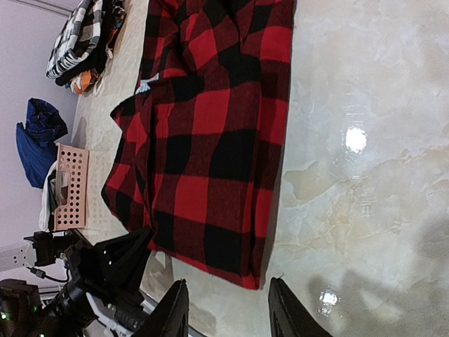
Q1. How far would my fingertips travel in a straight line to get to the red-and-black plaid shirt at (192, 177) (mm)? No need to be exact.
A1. 138 millimetres

